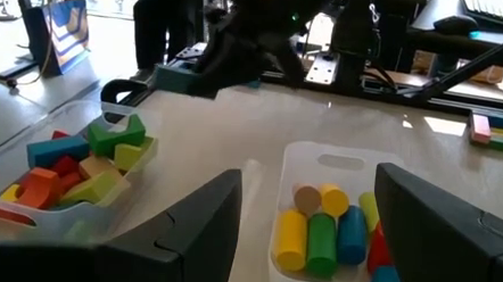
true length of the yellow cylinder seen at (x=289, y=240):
6.3 cm
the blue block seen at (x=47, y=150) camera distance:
41.4 cm
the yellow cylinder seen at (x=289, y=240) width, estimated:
3.3 cm
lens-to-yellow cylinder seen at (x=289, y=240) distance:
37.5 cm
